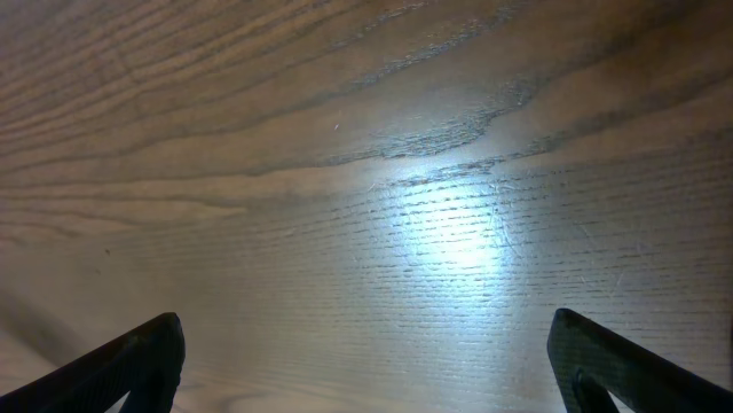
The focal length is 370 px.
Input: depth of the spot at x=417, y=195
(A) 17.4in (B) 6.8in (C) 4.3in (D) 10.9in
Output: (B) 6.8in
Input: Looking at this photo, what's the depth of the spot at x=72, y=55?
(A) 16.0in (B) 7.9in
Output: (B) 7.9in
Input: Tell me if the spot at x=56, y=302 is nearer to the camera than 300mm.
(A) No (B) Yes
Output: (A) No
